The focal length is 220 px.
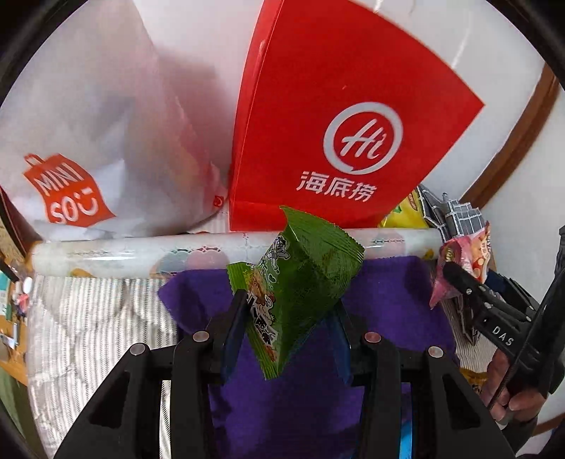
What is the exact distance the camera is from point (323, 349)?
0.690 ft

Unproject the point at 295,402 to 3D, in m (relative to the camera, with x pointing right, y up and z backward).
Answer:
(0.008, -0.160, -0.170)

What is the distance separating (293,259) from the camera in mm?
81

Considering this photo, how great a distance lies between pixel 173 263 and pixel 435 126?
0.293 meters

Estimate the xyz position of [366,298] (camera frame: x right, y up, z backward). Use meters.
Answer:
(0.101, -0.074, -0.257)

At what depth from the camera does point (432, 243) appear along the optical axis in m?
0.322

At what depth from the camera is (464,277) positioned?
0.140m

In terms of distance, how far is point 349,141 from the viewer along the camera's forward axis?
0.183 metres

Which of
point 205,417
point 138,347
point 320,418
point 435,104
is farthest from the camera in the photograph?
point 320,418

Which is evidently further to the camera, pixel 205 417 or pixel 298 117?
pixel 298 117

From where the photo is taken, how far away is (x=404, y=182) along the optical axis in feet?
0.774

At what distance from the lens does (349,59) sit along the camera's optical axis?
0.113 meters

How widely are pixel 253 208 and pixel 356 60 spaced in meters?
0.185

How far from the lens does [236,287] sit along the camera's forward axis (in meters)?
0.130

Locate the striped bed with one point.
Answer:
(88, 317)

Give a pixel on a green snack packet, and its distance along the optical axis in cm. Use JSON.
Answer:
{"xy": [300, 289], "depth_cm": 8.2}

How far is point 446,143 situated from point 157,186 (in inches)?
11.79

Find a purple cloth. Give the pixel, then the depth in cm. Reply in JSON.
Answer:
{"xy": [388, 311], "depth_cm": 25.8}

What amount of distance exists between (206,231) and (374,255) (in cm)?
21.3

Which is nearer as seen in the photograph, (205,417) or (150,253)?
(205,417)
